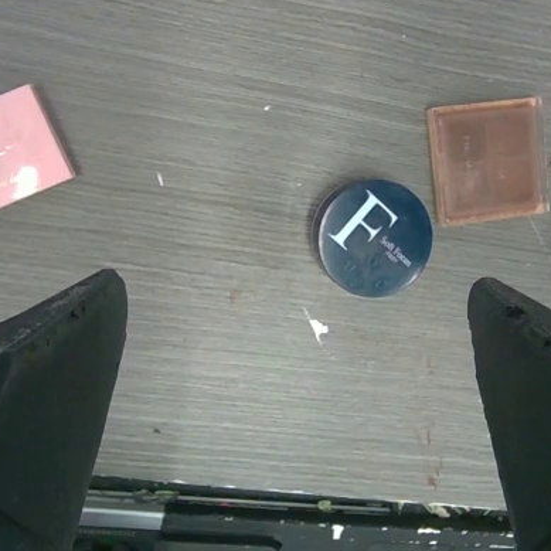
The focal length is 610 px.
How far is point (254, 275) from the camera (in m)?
0.34
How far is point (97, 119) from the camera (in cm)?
32.3
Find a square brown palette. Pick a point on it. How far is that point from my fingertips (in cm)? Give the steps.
Where the fingertips would meet: pixel (295, 288), depth ≈ 14.9 cm
Square brown palette: pixel (487, 133), depth ≈ 35.1 cm
Ahead = object depth - fingertip depth = 35.1 - 14.9 = 20.2 cm
Right of the fingertips ≈ 10.7 cm
Down from the fingertips ≈ -6.5 cm
Total distance = √(ahead² + right² + down²) = √(20.2² + 10.7² + (-6.5)²) = 23.8 cm
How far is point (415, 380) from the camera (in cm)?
36.5
